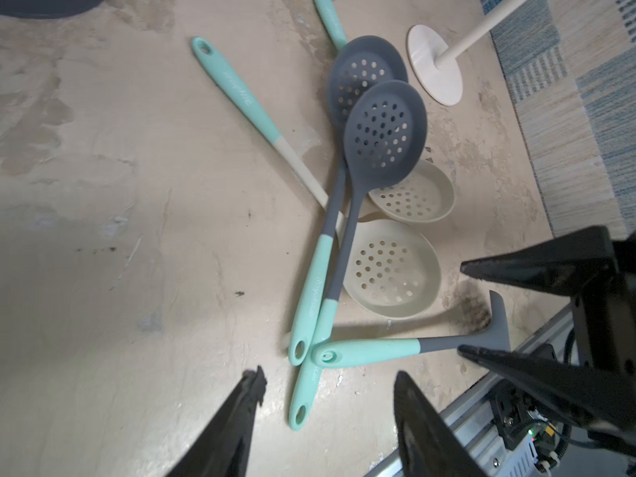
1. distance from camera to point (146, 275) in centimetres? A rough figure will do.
Around 20cm
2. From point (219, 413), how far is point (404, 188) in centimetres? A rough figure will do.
Around 30cm
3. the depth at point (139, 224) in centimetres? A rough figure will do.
Around 20cm
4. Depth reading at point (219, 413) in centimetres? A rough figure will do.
Around 7cm
